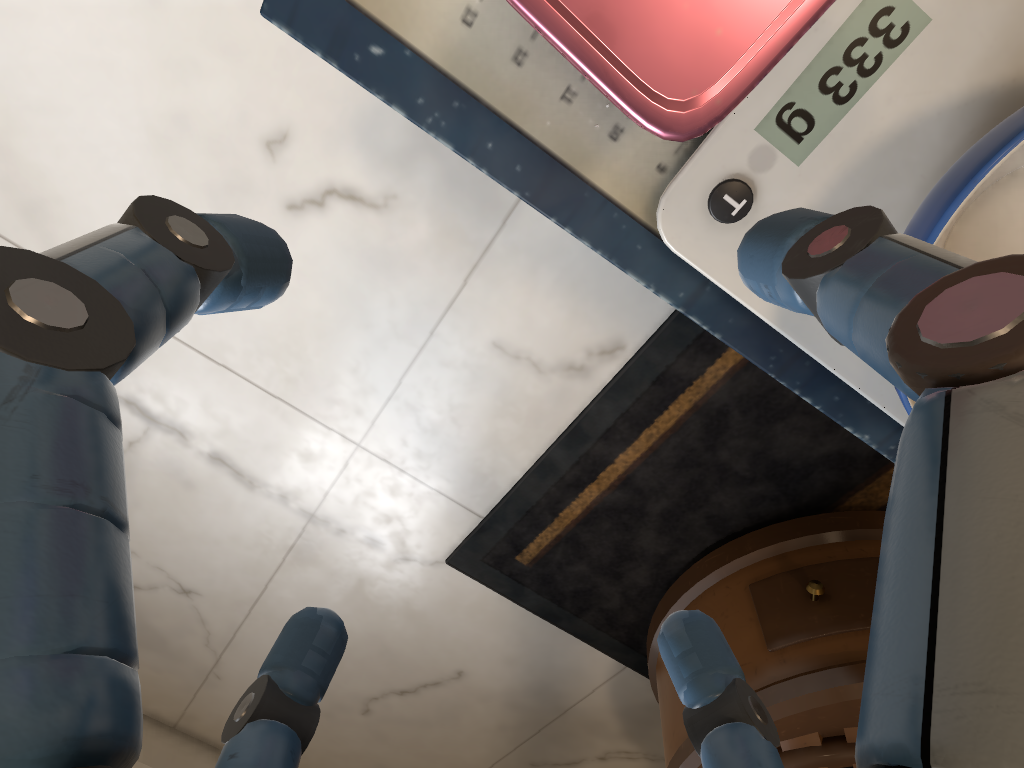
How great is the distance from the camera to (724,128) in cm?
22.7

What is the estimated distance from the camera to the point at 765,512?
0.847m

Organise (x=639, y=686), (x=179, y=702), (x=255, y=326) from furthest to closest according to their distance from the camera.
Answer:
1. (x=179, y=702)
2. (x=639, y=686)
3. (x=255, y=326)

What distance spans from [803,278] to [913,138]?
0.167m

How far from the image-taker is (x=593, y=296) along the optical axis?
0.725 metres

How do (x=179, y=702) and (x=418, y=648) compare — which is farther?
(x=179, y=702)

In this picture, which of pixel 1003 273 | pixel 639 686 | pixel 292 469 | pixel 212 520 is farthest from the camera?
pixel 639 686

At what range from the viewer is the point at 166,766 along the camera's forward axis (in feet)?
4.266

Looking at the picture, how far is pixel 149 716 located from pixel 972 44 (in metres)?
1.768

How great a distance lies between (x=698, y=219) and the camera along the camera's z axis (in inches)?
9.65

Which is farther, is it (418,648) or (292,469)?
(418,648)

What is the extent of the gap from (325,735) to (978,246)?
4.875 ft

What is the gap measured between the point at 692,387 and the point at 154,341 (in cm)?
73.3

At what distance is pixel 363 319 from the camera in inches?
30.68

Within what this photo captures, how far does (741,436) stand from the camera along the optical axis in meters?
0.790

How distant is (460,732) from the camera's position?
122.4 centimetres

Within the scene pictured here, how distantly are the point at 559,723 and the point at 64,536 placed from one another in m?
1.305

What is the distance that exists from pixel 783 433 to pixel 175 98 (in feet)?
2.835

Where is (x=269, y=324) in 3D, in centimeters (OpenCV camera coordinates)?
(-33.7, -8.3, 80.1)

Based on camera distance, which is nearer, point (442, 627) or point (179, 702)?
point (442, 627)

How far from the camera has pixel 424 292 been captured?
75.0 cm

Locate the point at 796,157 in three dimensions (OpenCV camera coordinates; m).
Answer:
(0.113, -0.090, 0.229)

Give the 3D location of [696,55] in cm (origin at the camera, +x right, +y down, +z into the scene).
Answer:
(4.3, -7.7, 13.4)
